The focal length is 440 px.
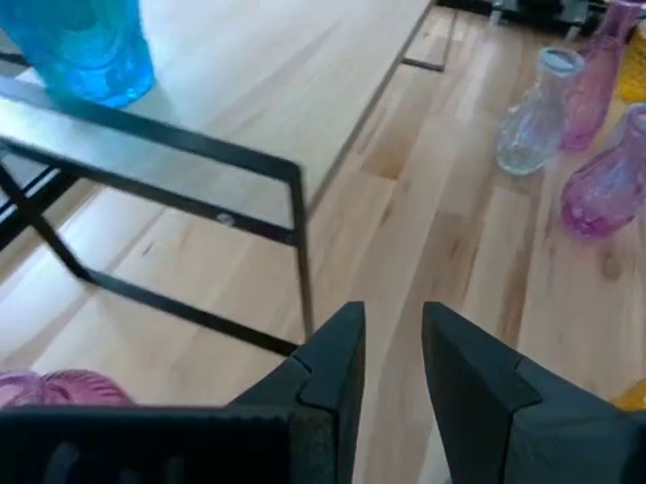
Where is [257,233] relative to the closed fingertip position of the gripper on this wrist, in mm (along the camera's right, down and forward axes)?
(-48, -24, 92)

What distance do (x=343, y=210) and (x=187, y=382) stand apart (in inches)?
7.41

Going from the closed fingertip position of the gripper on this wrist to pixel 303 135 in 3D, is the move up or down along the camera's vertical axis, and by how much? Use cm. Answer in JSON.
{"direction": "up", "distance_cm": 7.6}

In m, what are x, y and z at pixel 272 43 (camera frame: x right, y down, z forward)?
(-0.032, -0.128, 0.285)

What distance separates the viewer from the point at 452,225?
37.8 centimetres

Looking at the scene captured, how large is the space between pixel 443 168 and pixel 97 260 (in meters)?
0.316

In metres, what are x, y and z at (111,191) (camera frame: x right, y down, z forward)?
(-0.190, -0.045, 0.409)

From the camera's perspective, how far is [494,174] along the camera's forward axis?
0.416 meters

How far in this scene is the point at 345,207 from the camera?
393 millimetres

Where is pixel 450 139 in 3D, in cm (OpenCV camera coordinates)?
(13.4, -10.8, 44.9)

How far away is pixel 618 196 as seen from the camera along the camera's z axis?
12.71 inches

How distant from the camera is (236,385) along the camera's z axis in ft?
0.976

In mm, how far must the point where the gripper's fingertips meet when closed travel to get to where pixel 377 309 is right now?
225

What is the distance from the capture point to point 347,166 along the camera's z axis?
1.397 feet

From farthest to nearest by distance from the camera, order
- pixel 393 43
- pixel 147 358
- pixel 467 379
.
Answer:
pixel 147 358, pixel 393 43, pixel 467 379

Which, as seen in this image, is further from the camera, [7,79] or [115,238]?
[115,238]

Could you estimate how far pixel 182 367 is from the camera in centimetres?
30.6

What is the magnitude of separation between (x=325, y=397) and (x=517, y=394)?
0.090ft

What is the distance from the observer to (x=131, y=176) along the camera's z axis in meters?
0.212

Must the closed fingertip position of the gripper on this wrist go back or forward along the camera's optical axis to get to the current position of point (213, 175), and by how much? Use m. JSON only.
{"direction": "forward", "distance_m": 0.103}

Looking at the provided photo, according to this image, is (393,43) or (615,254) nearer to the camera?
(393,43)

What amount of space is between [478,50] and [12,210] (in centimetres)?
54.1

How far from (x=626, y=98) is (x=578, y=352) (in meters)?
0.354

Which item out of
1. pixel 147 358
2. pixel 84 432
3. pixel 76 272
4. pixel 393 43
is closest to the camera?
pixel 84 432

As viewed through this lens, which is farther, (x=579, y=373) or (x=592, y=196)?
(x=592, y=196)

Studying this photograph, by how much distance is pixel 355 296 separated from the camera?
0.337 m

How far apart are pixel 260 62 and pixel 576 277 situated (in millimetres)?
292
